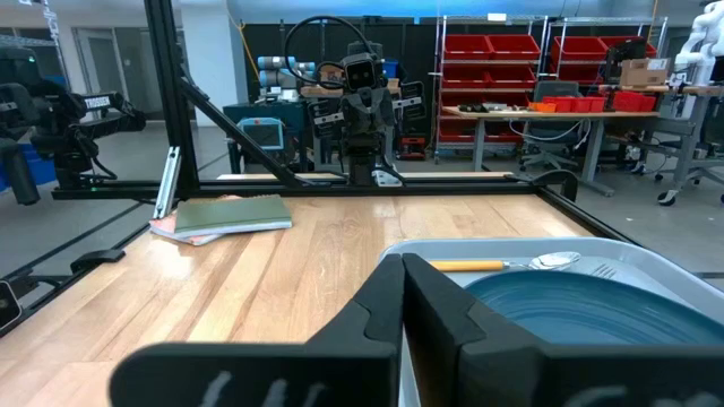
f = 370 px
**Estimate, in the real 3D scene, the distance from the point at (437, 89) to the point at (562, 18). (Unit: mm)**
About 1463 mm.

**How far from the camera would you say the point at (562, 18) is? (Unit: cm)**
Roughly 367.3 cm.

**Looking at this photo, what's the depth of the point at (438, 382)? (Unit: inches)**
2.7 in or so.

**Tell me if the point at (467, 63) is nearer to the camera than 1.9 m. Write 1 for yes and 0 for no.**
0

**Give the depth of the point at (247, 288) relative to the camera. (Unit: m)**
0.417 m.

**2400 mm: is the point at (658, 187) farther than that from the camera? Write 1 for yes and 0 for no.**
1

